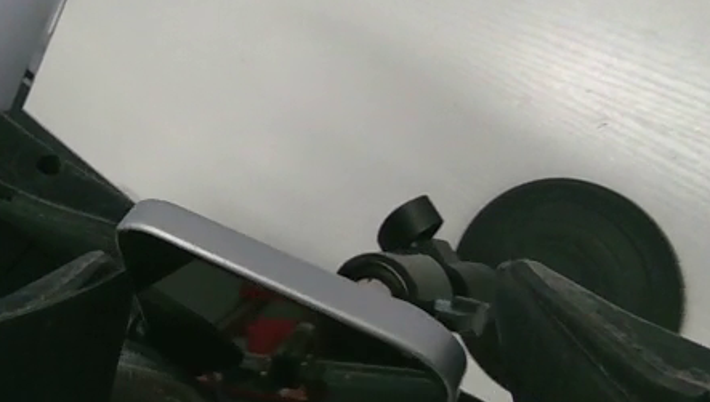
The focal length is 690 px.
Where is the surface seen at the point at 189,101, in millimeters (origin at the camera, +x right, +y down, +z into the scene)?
(-121, -73, 498)

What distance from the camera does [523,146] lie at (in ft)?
1.212

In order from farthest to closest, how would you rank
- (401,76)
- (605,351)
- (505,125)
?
1. (401,76)
2. (505,125)
3. (605,351)

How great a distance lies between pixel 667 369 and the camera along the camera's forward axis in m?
0.086

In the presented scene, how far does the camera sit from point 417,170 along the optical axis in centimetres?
40.0

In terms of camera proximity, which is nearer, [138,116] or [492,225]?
[492,225]

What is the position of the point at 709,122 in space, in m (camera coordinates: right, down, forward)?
(0.164, -0.037, 0.326)

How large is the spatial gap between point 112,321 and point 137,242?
1.6cm

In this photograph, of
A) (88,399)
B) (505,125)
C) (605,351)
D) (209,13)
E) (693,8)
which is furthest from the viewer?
(209,13)

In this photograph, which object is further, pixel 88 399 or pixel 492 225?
pixel 492 225

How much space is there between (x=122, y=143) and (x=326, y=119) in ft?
0.626

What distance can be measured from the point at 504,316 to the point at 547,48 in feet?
0.828

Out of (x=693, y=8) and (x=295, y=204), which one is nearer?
(x=693, y=8)

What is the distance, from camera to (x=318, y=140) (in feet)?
1.438

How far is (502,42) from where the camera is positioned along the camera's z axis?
0.380 m

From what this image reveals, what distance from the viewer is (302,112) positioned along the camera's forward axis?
1.463ft

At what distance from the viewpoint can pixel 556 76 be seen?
0.364 m

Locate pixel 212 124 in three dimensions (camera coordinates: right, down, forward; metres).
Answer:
(-0.101, -0.055, 0.485)

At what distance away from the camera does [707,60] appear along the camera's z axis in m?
0.328

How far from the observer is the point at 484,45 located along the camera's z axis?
1.263 ft

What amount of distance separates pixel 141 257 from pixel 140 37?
0.432 metres

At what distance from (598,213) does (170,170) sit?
30.3cm

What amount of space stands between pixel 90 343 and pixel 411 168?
0.967ft
